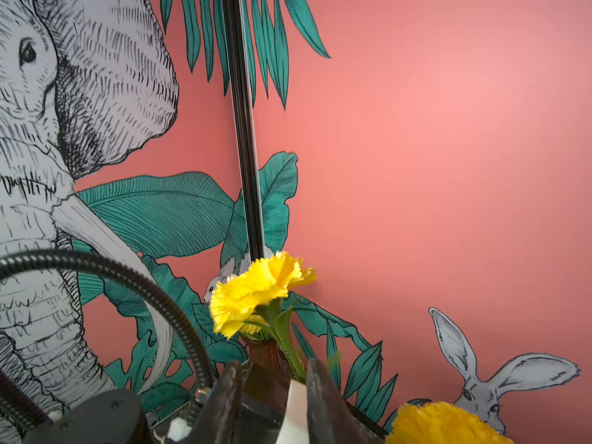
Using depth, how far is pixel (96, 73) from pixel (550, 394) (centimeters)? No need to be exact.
85

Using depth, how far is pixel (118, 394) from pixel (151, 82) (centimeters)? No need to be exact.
54

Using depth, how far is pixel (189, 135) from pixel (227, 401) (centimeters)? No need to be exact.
60

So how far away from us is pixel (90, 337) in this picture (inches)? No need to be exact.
18

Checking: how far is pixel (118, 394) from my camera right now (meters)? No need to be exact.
0.15

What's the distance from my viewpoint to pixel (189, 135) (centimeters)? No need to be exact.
57

